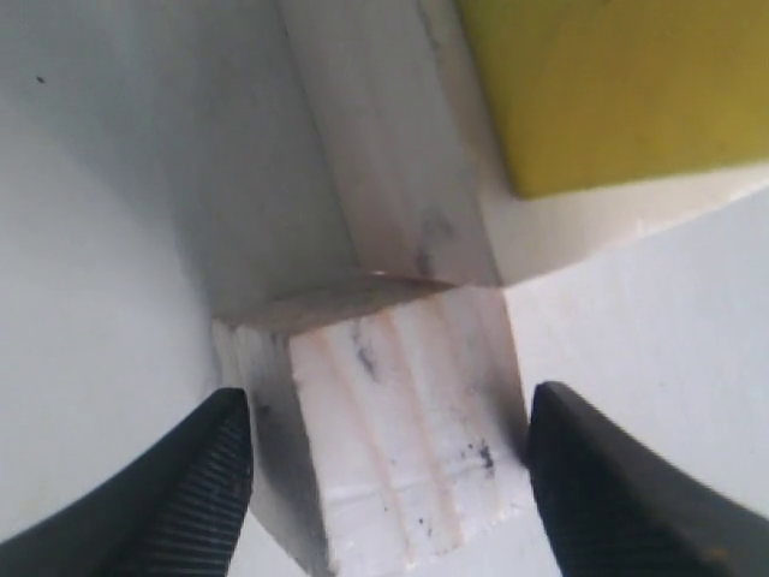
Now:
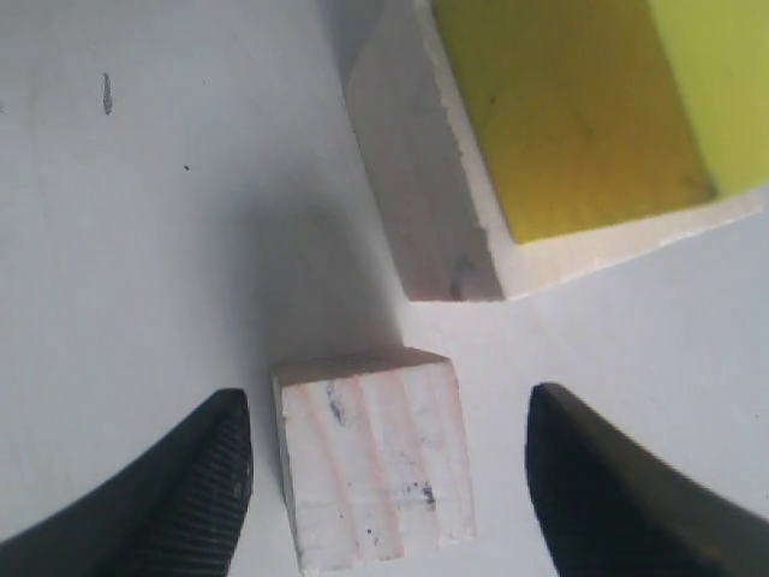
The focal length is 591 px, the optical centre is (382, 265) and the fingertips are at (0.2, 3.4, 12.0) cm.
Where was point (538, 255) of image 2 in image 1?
[547, 217]
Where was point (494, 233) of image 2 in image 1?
[487, 182]
